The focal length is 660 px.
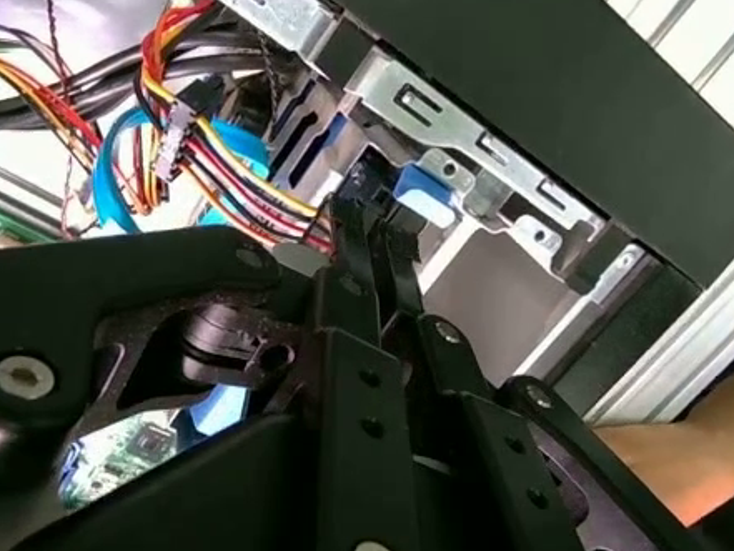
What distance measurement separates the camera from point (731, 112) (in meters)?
0.383

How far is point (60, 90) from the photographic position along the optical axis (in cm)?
23.8

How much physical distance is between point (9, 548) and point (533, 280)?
0.203 metres

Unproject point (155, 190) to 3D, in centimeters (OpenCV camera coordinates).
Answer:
(-8.4, -3.4, 25.7)

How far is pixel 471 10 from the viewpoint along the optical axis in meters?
0.147

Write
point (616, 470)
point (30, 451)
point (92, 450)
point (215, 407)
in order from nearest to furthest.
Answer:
1. point (30, 451)
2. point (616, 470)
3. point (215, 407)
4. point (92, 450)

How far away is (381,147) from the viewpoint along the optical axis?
0.591 ft

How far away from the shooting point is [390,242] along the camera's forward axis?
0.510 feet

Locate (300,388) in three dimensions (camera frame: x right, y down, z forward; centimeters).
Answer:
(-1.0, 1.7, 9.7)

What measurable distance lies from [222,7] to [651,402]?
400mm

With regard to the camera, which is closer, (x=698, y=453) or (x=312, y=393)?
(x=312, y=393)

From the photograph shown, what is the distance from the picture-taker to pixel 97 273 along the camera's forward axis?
0.086 metres

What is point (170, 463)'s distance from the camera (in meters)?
0.073

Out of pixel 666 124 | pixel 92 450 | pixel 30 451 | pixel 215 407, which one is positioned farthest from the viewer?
pixel 92 450

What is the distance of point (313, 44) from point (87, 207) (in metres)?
0.190

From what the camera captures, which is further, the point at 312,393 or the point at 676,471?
the point at 676,471

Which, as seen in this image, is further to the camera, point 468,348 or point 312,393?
point 468,348

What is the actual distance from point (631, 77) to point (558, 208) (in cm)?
3.6

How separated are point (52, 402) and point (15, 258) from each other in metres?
0.024

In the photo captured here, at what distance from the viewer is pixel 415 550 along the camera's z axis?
67 millimetres

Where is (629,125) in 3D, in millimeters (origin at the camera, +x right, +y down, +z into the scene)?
(65, -37, 168)

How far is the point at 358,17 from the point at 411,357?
73 mm

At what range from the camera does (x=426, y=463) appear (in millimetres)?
94
